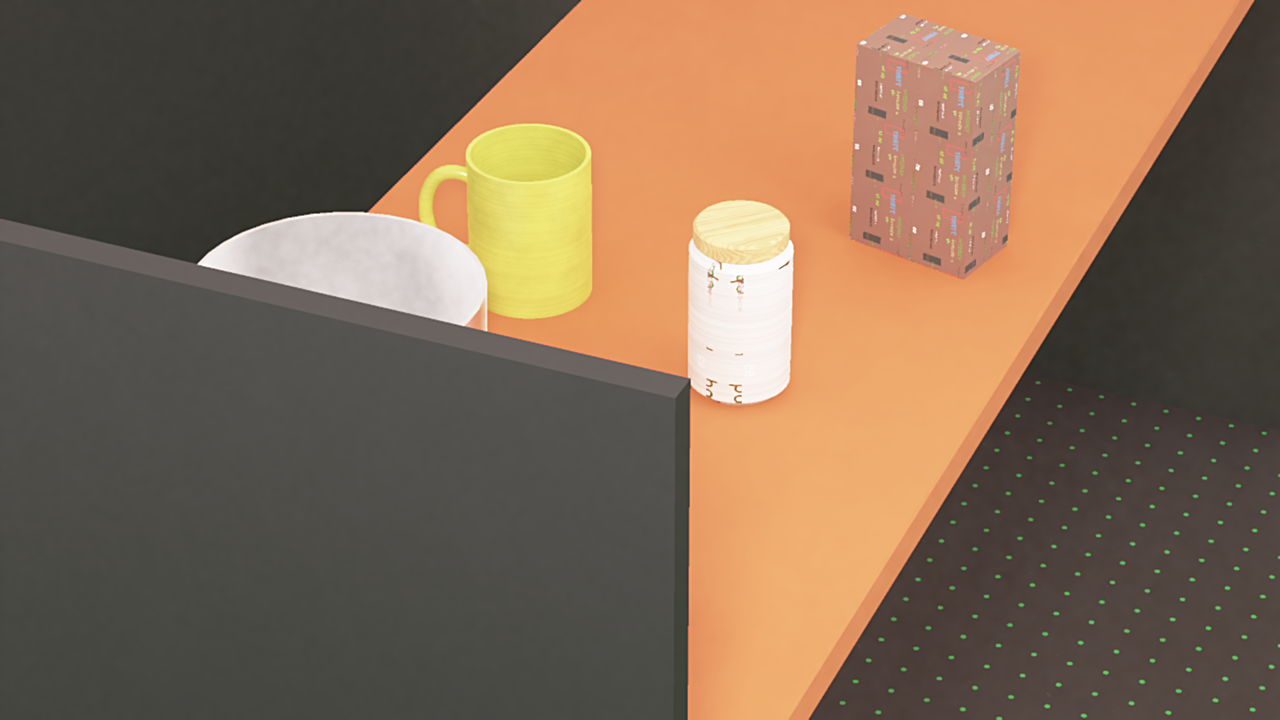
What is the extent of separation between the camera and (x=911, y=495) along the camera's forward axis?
7.147ft

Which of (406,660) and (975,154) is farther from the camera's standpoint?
(975,154)

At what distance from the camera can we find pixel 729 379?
2.253m

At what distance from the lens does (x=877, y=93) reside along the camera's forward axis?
238.4 centimetres

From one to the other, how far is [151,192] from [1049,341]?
131.0 centimetres

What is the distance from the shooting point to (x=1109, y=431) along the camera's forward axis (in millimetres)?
3786

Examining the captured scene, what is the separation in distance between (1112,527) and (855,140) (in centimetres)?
130.8

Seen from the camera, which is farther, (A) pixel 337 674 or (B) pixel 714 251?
(B) pixel 714 251

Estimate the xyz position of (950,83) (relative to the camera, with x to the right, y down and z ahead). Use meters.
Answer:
(0.221, -0.197, 2.339)

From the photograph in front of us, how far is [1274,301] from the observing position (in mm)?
3705

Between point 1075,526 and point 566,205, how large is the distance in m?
1.433

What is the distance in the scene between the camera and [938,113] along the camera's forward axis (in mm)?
2357

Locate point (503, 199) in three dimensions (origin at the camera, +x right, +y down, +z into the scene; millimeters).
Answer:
(-96, -113, 2319)

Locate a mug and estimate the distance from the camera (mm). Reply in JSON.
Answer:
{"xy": [526, 217], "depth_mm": 2323}

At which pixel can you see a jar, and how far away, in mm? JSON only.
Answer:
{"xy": [740, 303], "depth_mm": 2219}

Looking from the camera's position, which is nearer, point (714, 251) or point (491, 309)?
point (714, 251)

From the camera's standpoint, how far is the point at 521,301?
236.0 centimetres

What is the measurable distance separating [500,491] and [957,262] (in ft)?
2.543

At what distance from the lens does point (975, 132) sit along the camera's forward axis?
2.349 m
